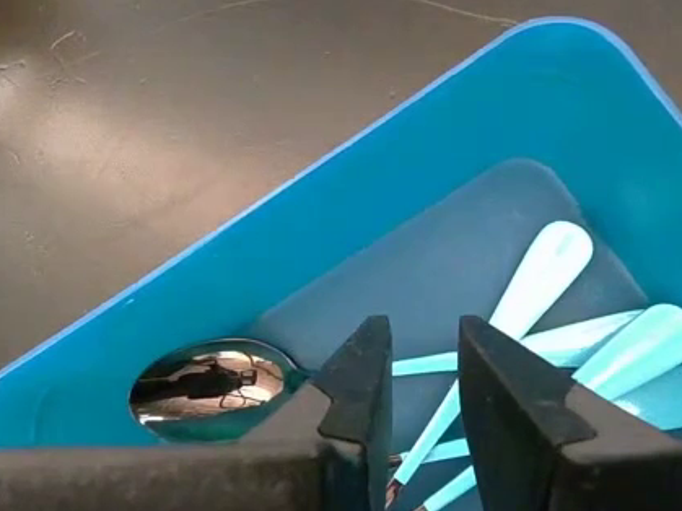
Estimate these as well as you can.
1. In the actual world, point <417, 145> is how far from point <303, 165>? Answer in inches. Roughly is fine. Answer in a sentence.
Measured point to point, point <417, 145> and point <303, 165> are 3 in apart.
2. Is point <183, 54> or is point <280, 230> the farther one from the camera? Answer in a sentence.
Measured from the camera, the farther of point <183, 54> and point <280, 230> is point <183, 54>.
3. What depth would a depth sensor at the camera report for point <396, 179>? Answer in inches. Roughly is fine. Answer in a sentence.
Seen from the camera, point <396, 179> lies at a depth of 7 in.
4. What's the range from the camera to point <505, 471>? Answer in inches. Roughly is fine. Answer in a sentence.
Point <505, 471> sits 3 in from the camera.
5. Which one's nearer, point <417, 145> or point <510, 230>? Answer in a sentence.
Between point <510, 230> and point <417, 145>, the nearer to the camera turns out to be point <417, 145>.
